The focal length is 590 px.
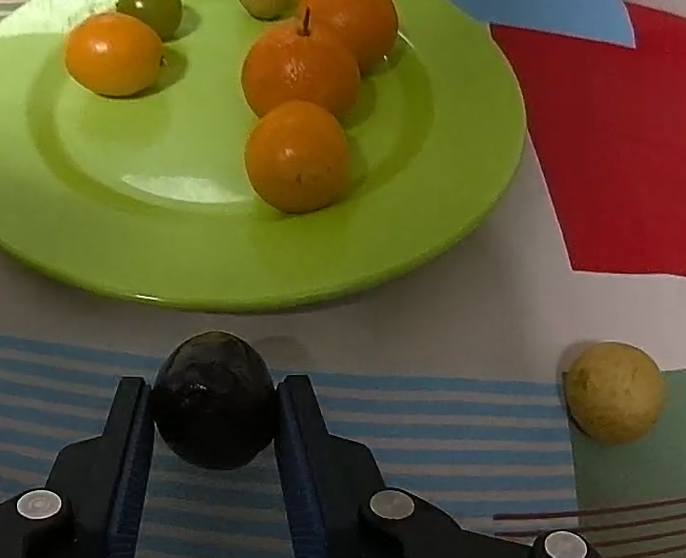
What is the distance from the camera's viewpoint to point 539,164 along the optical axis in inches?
8.33

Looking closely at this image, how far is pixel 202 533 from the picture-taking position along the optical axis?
0.402 ft

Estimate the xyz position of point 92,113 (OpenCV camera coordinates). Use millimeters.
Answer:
(-90, -61, 195)

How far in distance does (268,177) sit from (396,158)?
0.163 ft

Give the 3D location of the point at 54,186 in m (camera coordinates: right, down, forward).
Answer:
(-0.089, -0.028, 0.165)

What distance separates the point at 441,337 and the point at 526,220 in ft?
0.192

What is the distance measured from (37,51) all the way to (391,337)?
17.9cm

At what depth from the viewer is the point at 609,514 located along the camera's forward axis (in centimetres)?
13.6

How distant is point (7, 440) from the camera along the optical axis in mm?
126

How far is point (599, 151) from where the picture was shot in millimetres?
222

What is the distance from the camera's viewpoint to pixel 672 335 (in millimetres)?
172

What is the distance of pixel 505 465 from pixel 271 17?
0.669 feet

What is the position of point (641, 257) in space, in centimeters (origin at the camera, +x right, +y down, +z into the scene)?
(10.8, -0.6, 19.1)

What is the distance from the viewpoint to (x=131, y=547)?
0.077 metres

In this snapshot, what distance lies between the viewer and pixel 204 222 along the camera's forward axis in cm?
16.5

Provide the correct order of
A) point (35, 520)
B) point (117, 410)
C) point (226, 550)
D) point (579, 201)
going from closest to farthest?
point (35, 520) → point (117, 410) → point (226, 550) → point (579, 201)

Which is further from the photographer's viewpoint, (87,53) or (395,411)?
(87,53)

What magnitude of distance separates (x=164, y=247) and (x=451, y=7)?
0.172m

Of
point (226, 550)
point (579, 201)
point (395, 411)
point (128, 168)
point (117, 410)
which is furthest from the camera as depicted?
point (579, 201)

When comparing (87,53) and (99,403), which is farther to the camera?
(87,53)

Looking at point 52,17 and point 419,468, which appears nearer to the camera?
point 419,468

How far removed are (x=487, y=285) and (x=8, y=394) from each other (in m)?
0.140

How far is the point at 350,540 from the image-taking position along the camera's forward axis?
0.253ft
